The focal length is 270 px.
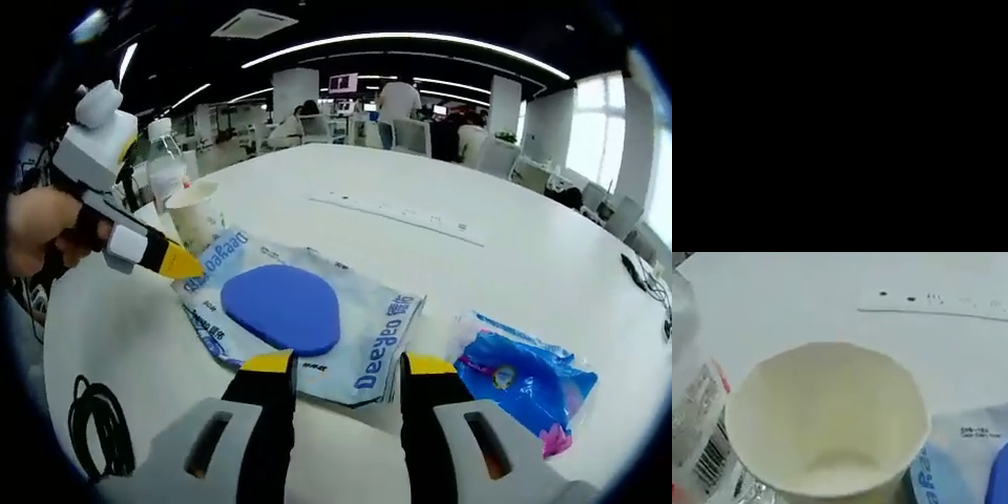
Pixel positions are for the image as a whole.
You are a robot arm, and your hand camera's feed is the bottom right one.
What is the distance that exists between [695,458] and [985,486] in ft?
0.47

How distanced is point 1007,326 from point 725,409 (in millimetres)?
297

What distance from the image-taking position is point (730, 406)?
0.316ft

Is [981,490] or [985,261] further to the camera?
[985,261]

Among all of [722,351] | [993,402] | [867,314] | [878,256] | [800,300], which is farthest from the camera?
[878,256]

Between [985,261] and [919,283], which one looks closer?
[919,283]

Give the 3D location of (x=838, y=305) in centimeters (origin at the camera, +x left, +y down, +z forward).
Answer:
(0.5, -8.0, 30.1)

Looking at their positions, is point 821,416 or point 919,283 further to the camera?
point 919,283

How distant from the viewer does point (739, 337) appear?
0.27 m

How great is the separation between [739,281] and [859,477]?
358 millimetres

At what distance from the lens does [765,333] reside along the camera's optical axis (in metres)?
0.27

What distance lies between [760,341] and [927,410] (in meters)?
0.21

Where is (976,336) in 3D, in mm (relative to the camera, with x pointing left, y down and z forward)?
(-136, -46, 252)

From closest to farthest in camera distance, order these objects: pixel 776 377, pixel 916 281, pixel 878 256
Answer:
pixel 776 377
pixel 916 281
pixel 878 256

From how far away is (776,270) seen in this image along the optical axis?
1.307ft

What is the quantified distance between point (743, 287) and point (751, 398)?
0.32m

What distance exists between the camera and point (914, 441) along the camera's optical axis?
89mm

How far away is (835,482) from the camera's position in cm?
15.3

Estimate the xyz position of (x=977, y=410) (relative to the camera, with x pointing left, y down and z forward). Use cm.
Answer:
(-9.0, 2.0, 16.3)

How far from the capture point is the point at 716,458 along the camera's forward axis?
91 millimetres

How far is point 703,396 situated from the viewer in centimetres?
8.4

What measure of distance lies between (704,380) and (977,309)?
30.4 centimetres

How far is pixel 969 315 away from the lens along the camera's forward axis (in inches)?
11.07
